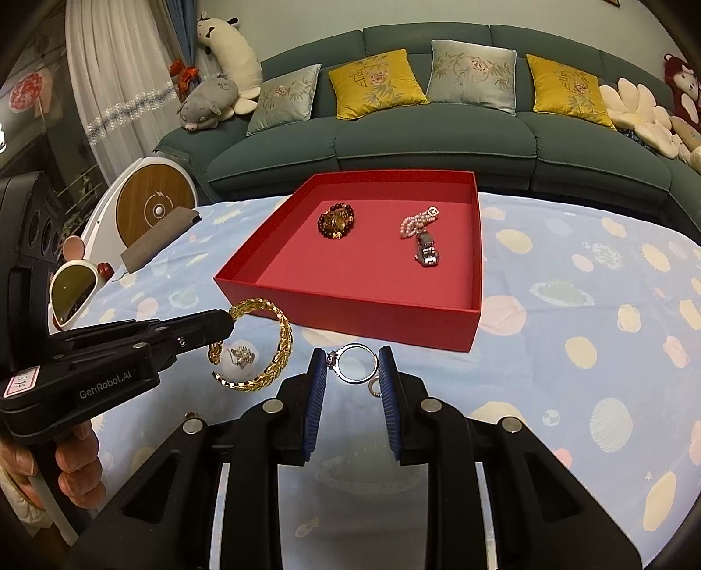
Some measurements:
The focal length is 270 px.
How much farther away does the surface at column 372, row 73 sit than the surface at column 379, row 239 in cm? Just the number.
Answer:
66.0
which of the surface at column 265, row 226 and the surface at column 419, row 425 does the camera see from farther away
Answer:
surface at column 265, row 226
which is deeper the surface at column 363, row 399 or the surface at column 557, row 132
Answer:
surface at column 557, row 132
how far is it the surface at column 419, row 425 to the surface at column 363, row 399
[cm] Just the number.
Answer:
12.1
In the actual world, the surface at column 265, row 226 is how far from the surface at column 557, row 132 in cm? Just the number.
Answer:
98.4
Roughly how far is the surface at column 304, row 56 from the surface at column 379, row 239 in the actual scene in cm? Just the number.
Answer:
159.4
